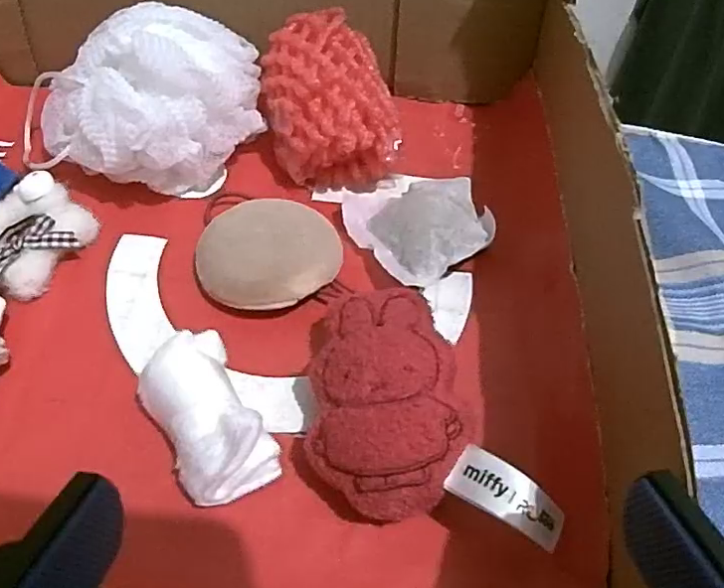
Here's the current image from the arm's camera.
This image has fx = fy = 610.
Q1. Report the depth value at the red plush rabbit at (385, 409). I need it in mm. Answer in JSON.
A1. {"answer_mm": 155}

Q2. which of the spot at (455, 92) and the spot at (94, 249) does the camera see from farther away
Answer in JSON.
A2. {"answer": "spot at (455, 92)"}

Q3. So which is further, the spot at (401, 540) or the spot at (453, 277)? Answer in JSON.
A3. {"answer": "spot at (453, 277)"}

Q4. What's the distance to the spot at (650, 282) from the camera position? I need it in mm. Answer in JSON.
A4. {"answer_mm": 130}

